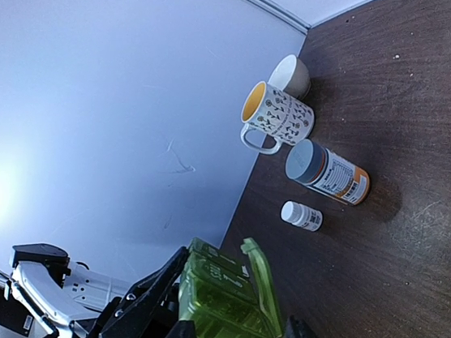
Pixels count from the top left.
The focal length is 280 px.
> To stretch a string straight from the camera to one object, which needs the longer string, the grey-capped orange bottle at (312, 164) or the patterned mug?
the patterned mug
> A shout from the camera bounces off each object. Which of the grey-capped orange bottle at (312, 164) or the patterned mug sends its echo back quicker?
the grey-capped orange bottle
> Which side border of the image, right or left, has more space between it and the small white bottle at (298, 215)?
left
